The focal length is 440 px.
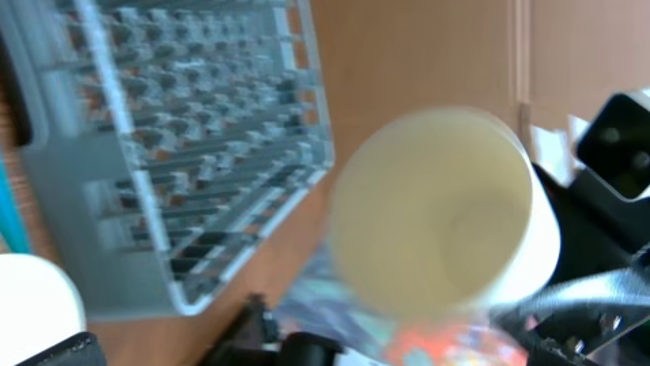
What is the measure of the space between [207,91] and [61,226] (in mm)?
260

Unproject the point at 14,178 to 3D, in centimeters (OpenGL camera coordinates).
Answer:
(-24.1, 0.3, -33.6)

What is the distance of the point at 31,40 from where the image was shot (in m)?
0.307

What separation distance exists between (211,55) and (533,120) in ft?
1.984

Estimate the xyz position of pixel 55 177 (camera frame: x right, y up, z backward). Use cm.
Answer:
(-21.2, 0.4, -34.2)

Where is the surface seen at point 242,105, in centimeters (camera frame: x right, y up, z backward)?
(-11.6, 10.9, -62.6)

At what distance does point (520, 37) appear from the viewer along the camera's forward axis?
81.2 centimetres

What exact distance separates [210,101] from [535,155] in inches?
24.67

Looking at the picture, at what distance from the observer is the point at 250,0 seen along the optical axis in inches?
23.55

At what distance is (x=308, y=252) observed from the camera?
90.0cm

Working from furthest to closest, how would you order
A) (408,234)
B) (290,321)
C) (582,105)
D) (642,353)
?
(290,321) > (582,105) > (642,353) > (408,234)

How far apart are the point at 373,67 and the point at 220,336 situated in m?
0.600

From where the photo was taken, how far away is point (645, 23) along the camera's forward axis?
74.9 cm

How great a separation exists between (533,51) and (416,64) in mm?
209

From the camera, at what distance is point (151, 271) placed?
1.149ft

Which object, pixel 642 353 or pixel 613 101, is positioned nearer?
pixel 613 101

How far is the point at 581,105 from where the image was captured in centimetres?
80.9

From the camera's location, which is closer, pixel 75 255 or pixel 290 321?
pixel 75 255

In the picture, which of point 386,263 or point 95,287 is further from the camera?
point 95,287

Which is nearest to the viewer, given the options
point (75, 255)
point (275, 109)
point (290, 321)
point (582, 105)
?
point (75, 255)

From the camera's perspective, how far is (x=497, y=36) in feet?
2.697

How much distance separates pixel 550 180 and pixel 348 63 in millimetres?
711

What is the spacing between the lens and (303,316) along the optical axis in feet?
3.596
